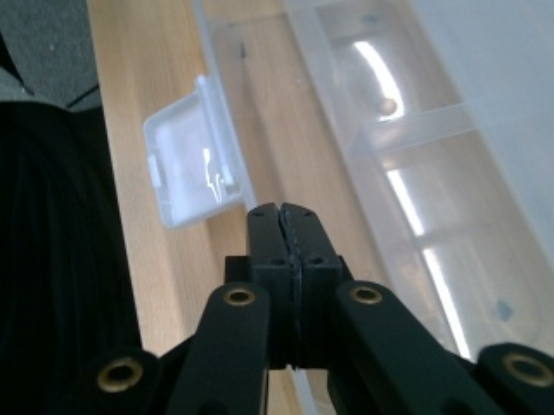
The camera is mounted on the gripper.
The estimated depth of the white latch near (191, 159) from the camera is 205mm.
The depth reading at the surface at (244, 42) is 300mm.
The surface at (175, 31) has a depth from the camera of 318mm.
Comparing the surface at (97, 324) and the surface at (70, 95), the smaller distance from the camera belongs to the surface at (97, 324).
